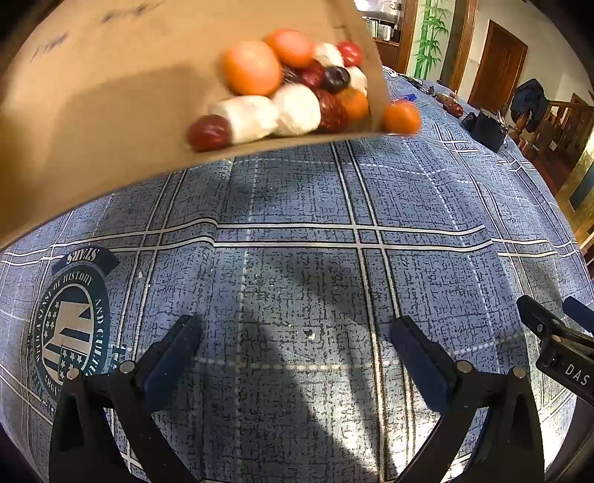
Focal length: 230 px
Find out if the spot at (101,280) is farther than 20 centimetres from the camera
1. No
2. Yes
1. No
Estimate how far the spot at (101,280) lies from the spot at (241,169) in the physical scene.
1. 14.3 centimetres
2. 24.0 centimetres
1. 14.3 centimetres
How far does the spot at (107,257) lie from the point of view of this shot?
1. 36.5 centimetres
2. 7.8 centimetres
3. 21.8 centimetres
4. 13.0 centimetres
4. 13.0 centimetres
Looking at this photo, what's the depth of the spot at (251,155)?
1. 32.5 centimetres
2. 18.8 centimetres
2. 18.8 centimetres
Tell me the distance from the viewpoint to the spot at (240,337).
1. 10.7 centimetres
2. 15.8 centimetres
1. 10.7 centimetres
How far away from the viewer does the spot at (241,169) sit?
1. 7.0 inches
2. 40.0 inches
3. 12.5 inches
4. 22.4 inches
1. 7.0 inches
